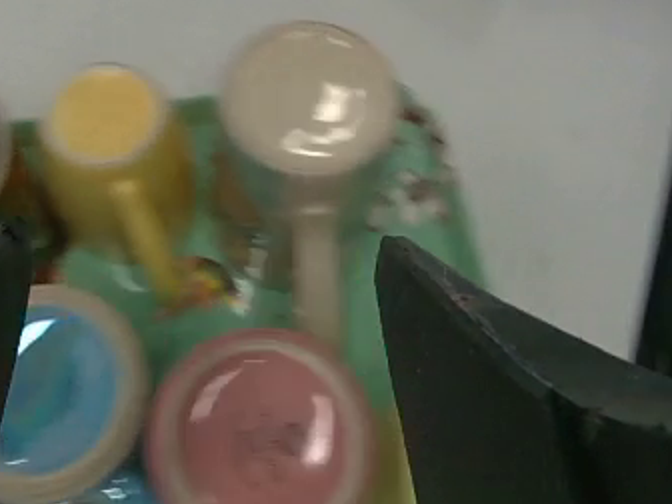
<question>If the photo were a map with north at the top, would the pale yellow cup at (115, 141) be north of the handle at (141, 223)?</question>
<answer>Yes.</answer>
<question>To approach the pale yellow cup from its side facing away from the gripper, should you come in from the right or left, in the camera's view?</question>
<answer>Left.</answer>
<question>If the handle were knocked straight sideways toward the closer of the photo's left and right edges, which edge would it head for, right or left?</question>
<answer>Left.</answer>
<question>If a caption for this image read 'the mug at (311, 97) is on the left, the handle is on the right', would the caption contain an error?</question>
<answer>Yes.</answer>
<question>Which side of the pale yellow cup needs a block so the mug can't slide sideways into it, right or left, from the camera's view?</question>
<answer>Right.</answer>
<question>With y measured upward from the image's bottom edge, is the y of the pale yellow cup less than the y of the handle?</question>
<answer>No.</answer>
